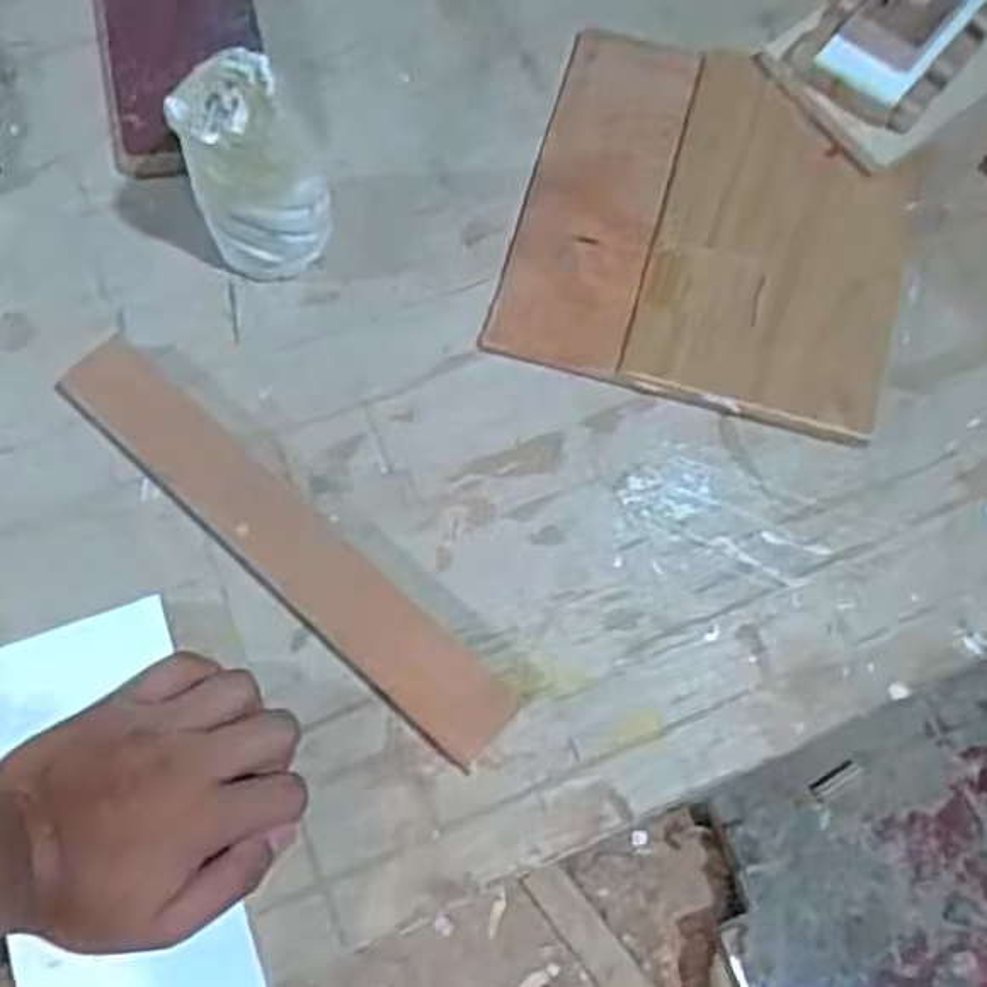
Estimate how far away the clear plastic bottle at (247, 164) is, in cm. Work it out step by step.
Edge pixels: (208, 57), (296, 276)
Real span ≈ 11.7 cm
Span in the image = √((296 - 208)² + (276 - 57)²) = 236 px
Focal length ≈ 1010 px
Distance = focal length · real span / span in the image = 1010 · 11.7 / 236 = 50.1 cm
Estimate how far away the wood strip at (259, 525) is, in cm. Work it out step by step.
Edge pixels: (89, 352), (496, 736)
Real span ≈ 27.3 cm
Span in the image = √((496 - 89)² + (736 - 352)²) = 560 px
Distance = focal length · real span / span in the image = 1010 · 27.3 / 560 = 49.2 cm
